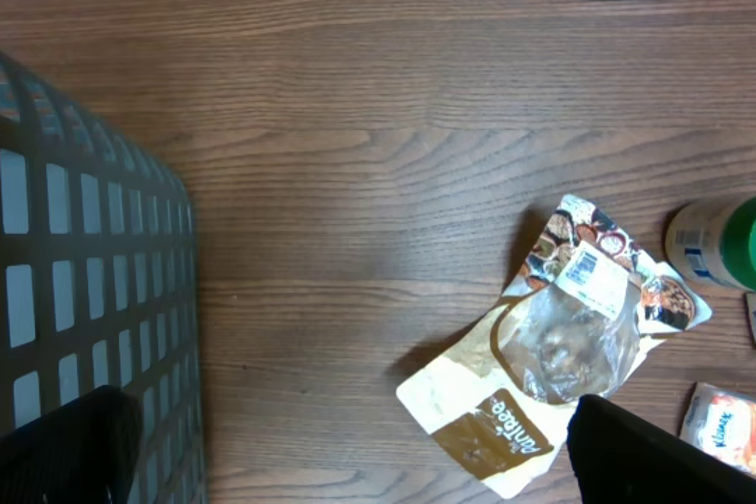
<question>How far is the white label at (592,279) displaced sideways from the gripper fingers? Tell me briefly.</question>
<answer>172 mm to the right or so.</answer>
<question>What's the lateral misalignment of the green-lidded jar relative to the jaws? Tell me briefly.</question>
<answer>249 mm to the right, roughly.</answer>
<question>How far past the fingertips, in the pointing direction, is the green-lidded jar? Tell me briefly.</question>
<answer>About 199 mm along the axis.</answer>
